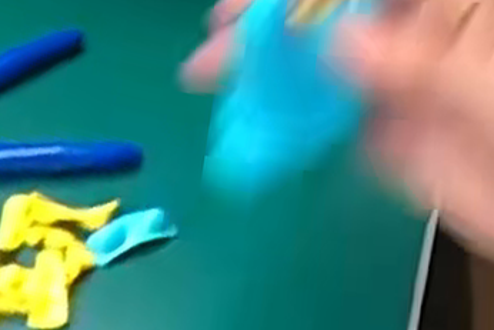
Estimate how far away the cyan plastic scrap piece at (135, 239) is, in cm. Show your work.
Edge pixels: (88, 251), (168, 217)
Physical size ≈ 3.3 cm
Size in the image = √((168 − 88)² + (251 − 217)²) = 87 px
Focal length ≈ 1060 px
Distance = focal length × physical size / size in the image = 1060 × 3.3 / 87 = 40.2 cm
